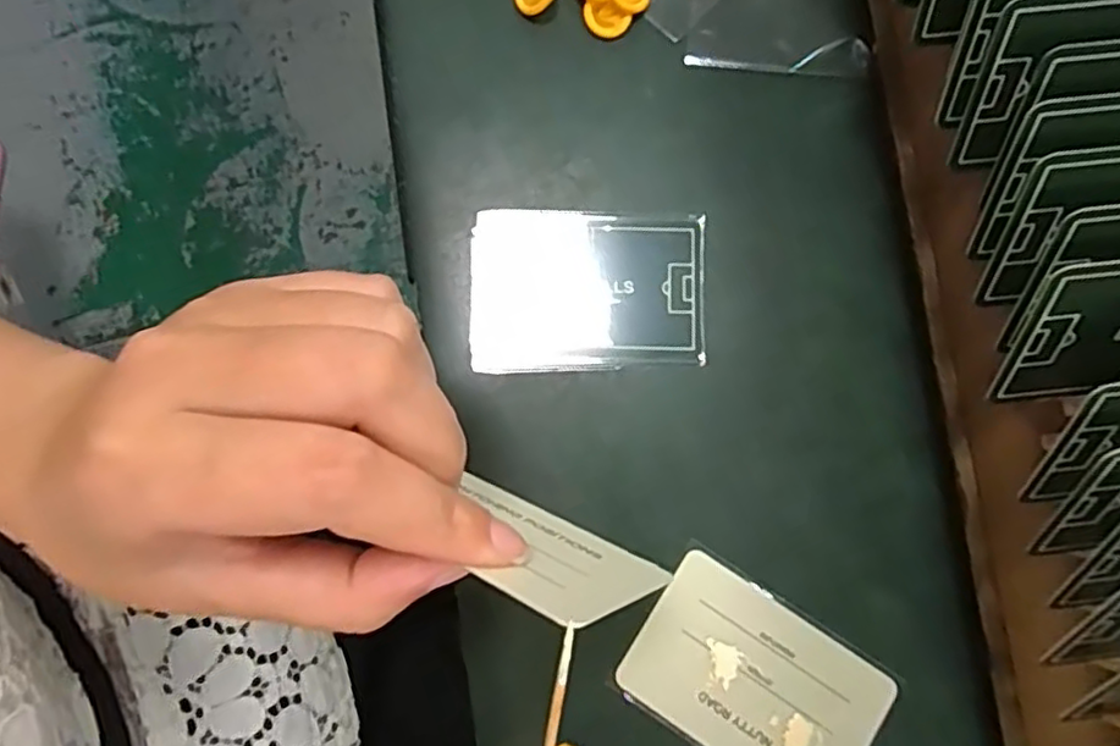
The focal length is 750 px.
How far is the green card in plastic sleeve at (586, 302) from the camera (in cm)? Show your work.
Endpoints: (470, 292), (703, 292)
Real size: about 8.9 cm
Size in pixels = 703 - 470 = 233 px
Distance = focal length * real size / size in pixels = 750 * 8.9 / 233 = 28.6 cm
